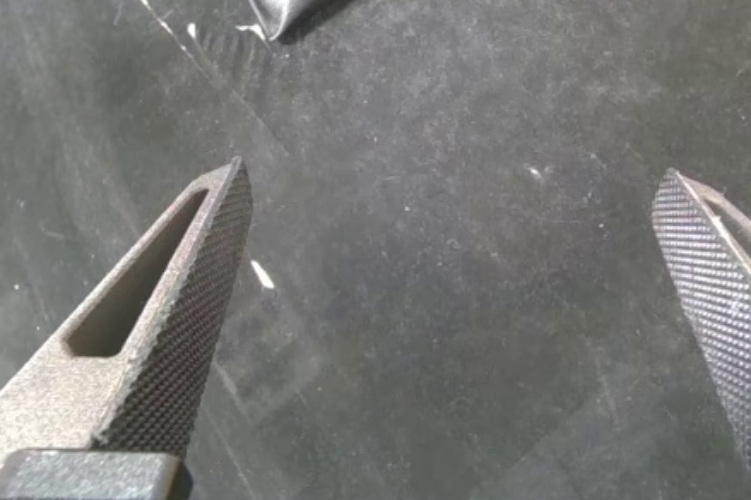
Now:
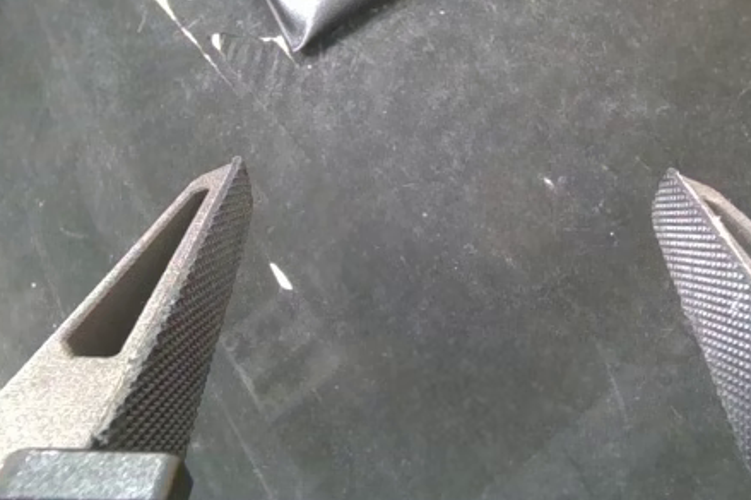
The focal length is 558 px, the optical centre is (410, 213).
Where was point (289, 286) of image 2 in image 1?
[271, 285]
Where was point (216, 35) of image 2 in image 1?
[192, 25]
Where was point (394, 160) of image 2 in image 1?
[375, 152]
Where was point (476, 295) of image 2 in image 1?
[461, 292]
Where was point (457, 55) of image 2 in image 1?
[439, 40]
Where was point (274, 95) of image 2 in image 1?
[251, 86]
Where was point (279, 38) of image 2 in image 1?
[256, 26]
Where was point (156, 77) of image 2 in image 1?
[133, 71]
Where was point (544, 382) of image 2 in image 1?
[532, 382]
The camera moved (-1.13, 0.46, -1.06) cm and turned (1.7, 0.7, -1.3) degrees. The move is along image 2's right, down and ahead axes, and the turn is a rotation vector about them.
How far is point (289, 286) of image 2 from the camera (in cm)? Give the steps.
Match in image 1: (271, 285)
Lens distortion: small
With the camera's turn undone = (271, 285) rotated by (-1.7, -0.7, 1.3) degrees = (261, 299)
Shift in x = 261 - 289 = -28 px
Pixels from centre = 261 - 410 = -149 px
Depth = (focal length × move right - pixels from centre × move ahead) / shift = (558 × (-1.13) - (-149) × (-1.06)) / (-28) = (-630.54 - 157.94) / (-28) = -788.48 / (-28) = 28.2 cm
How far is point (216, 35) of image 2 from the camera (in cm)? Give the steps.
Match in image 1: (192, 25)
Lens distortion: small
With the camera's turn undone = (192, 25) rotated by (-1.7, -0.7, 1.3) degrees = (190, 37)
Shift in x = 190 - 216 = -26 px
Pixels from centre = 190 - 410 = -220 px
Depth = (focal length × move right - pixels from centre × move ahead) / shift = (558 × (-1.13) - (-220) × (-1.06)) / (-26) = (-630.54 - 233.2) / (-26) = -863.74 / (-26) = 33.2 cm
